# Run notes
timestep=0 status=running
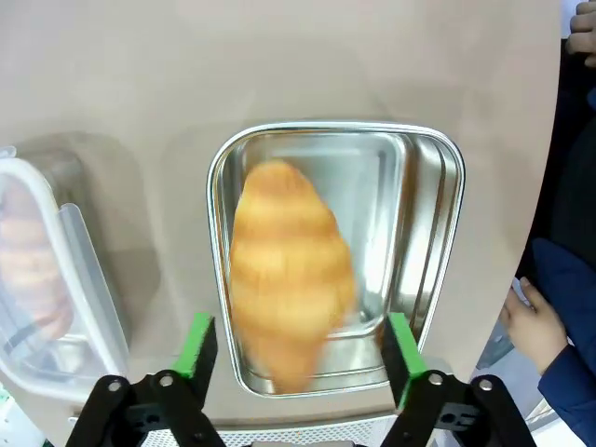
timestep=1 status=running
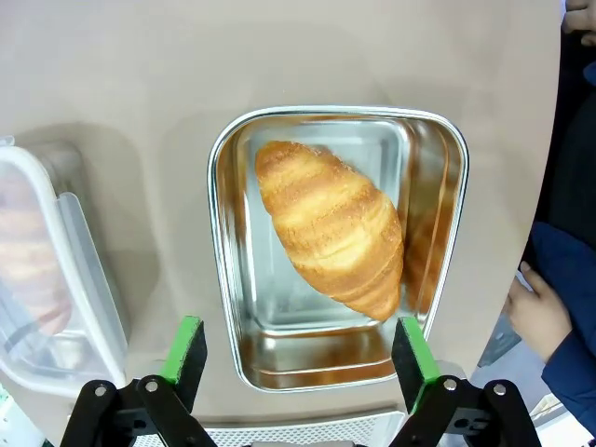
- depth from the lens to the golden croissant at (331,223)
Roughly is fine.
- 17cm
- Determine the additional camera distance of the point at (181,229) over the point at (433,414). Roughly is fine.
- 14cm
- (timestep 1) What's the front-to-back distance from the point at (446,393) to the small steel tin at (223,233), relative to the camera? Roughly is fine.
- 8cm
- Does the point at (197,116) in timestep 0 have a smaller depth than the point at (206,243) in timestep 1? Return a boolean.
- true
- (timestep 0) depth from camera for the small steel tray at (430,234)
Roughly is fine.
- 19cm
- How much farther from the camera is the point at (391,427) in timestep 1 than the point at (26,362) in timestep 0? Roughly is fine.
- 15cm
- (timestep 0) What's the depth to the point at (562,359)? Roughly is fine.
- 30cm
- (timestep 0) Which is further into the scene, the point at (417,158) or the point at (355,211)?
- the point at (355,211)
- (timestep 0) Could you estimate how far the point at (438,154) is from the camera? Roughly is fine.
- 17cm
